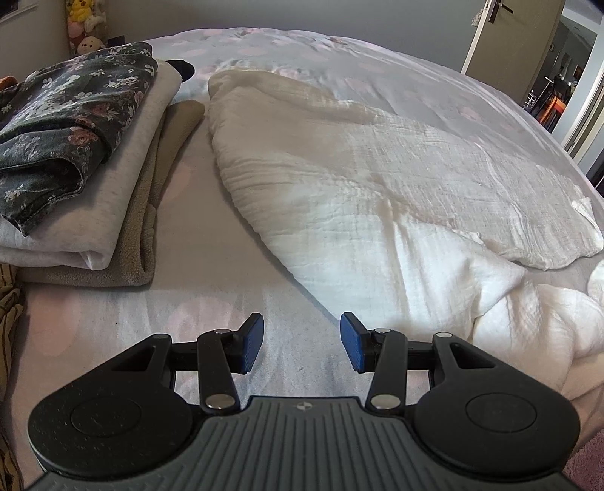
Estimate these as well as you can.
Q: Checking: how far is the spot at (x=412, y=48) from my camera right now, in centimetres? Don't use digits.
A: one hundred thirty-five centimetres
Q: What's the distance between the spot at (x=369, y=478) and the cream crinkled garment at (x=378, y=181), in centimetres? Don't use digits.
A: thirty-one centimetres
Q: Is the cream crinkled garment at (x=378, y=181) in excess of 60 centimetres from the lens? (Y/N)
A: N
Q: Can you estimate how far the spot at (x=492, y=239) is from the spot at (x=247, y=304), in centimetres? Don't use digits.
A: twenty-nine centimetres
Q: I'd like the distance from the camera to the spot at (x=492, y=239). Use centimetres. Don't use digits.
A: twenty-nine centimetres
